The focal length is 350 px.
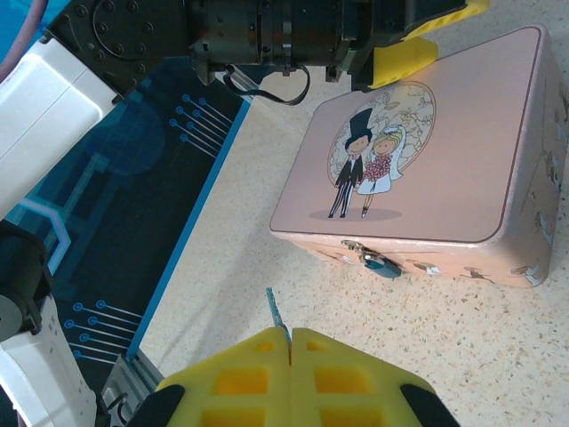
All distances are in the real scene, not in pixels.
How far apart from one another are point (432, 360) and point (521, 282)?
0.301 ft

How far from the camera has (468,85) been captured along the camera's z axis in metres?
0.27

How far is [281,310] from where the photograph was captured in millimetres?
445

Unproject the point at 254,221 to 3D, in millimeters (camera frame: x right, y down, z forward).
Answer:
(-53, 7, 600)

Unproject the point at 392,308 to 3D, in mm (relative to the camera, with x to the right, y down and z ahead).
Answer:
(101, 87, 330)

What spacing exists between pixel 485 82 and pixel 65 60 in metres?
0.29

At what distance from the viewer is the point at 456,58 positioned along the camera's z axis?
0.957 feet

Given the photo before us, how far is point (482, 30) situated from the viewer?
0.40 meters

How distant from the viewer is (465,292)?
0.29m

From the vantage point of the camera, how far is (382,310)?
0.34 metres

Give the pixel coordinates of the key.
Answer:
[274,310]

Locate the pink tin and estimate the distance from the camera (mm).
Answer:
[427,151], 271 mm

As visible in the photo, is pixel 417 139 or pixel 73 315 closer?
pixel 417 139

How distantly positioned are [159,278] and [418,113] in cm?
71.8

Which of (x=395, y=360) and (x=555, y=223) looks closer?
(x=555, y=223)

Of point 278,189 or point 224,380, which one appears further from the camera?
point 278,189

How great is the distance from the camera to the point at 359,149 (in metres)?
0.34

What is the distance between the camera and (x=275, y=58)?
25.5 centimetres

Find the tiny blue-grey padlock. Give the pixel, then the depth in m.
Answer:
(382, 263), 0.314 m

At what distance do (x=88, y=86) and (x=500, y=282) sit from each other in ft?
1.07
